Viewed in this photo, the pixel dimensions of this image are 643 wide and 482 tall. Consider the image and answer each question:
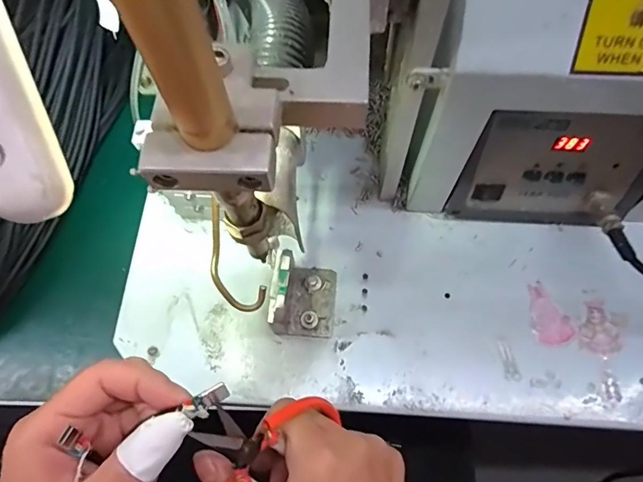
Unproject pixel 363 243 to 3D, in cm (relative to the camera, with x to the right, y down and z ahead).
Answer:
(3.2, 0.2, 34.6)

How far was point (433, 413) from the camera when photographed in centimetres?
29.8

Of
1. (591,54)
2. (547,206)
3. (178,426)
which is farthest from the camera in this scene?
(547,206)

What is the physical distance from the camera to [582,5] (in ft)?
0.663

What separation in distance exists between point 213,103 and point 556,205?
0.289 metres

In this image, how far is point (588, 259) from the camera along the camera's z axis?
0.336 metres

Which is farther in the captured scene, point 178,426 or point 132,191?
point 132,191

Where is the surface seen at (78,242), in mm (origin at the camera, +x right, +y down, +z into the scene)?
(-197, 2, 365)

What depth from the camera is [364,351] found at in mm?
315

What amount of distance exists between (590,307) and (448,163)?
0.152 metres

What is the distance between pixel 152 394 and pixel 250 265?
15.5 cm

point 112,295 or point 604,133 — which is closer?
point 604,133

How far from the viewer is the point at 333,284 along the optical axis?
33.3cm

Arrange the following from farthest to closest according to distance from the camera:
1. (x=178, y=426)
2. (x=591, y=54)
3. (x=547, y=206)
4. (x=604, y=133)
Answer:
1. (x=547, y=206)
2. (x=604, y=133)
3. (x=591, y=54)
4. (x=178, y=426)

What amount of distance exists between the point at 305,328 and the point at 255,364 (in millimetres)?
42

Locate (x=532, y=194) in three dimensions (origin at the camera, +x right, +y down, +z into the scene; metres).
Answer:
(0.153, -0.034, 0.326)

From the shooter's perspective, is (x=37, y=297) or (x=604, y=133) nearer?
(x=604, y=133)

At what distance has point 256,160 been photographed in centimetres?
13.9

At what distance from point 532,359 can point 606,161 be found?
143mm

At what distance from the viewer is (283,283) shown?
29.2 cm

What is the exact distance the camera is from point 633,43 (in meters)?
0.208

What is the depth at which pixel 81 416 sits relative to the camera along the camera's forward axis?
195mm

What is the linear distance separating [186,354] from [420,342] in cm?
16.5
